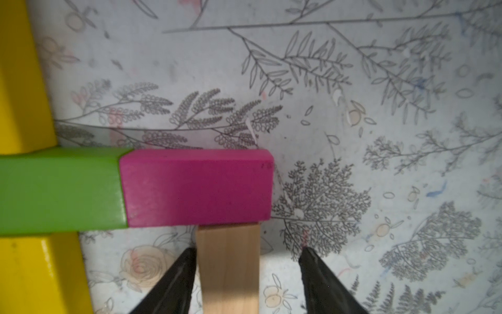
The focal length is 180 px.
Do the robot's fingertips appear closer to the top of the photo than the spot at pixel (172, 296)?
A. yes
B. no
A
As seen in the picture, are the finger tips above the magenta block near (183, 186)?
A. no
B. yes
A
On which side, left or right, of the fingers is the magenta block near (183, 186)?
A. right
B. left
B
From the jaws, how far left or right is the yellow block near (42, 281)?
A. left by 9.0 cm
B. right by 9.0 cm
A
